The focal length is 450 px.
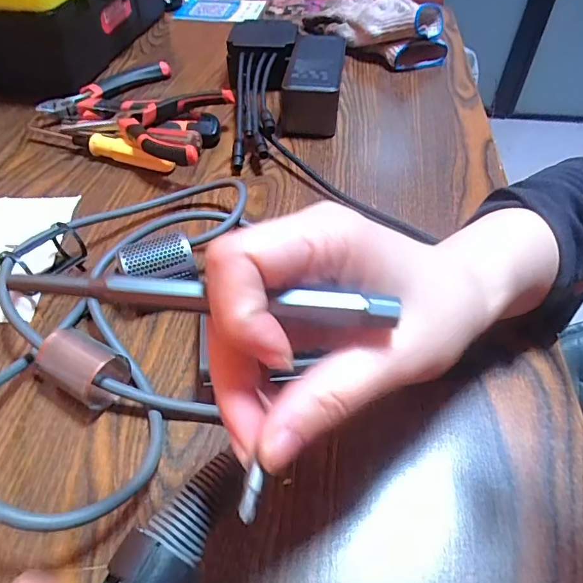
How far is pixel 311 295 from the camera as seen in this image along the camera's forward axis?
0.141 m

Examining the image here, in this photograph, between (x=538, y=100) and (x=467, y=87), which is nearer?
(x=467, y=87)

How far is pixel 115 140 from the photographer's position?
394 mm

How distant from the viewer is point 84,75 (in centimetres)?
51.0

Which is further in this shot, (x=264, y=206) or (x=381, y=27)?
(x=381, y=27)

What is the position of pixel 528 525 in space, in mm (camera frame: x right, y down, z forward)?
(109, 107, 221)

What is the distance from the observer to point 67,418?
0.250 metres

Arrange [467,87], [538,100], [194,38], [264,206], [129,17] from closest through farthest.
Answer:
1. [264,206]
2. [467,87]
3. [129,17]
4. [194,38]
5. [538,100]

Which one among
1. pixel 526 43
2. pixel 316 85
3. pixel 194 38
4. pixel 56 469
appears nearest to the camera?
pixel 56 469

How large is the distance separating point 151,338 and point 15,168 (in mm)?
240

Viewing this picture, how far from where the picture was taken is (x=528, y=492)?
23.1 centimetres

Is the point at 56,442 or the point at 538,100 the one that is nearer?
the point at 56,442

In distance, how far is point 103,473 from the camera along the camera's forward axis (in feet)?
0.754

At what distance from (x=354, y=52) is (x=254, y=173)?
247mm

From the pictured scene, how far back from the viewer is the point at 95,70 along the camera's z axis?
512 millimetres

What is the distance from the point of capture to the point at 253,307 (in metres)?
0.127

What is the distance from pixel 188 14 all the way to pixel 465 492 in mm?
694

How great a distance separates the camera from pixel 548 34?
4.768 ft

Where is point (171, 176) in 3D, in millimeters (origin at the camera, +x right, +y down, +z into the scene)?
(-106, -102, 390)

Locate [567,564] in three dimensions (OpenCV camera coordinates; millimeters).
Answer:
(121, 119, 211)

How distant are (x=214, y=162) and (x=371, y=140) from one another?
0.490ft

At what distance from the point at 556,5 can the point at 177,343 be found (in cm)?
168.6

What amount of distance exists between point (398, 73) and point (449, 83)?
0.057 m
